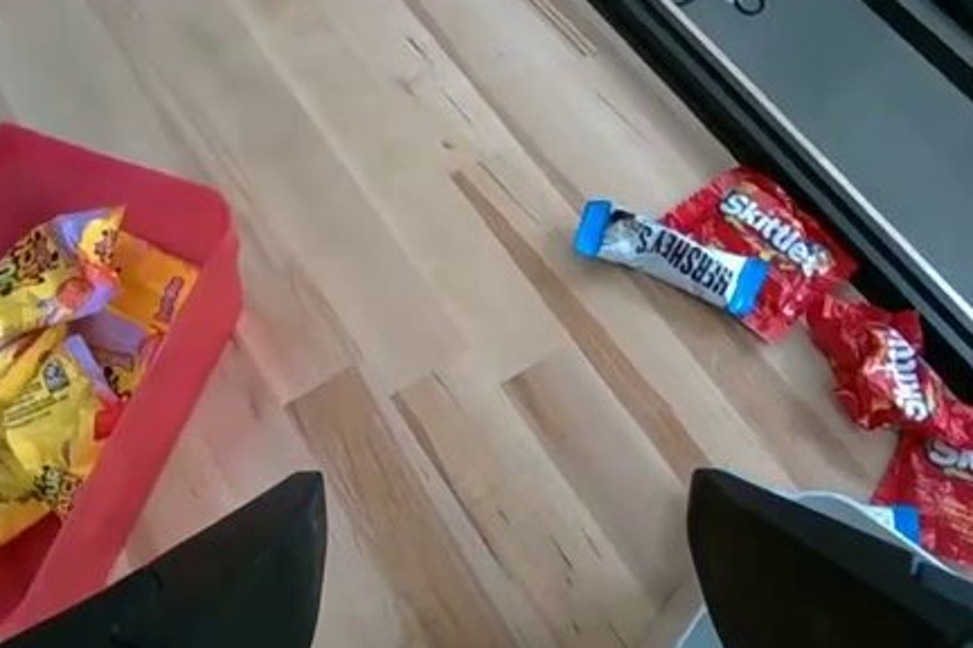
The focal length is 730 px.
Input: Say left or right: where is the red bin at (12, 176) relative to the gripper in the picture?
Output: left
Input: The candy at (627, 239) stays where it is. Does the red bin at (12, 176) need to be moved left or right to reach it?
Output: right
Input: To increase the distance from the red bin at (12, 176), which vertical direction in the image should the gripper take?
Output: down
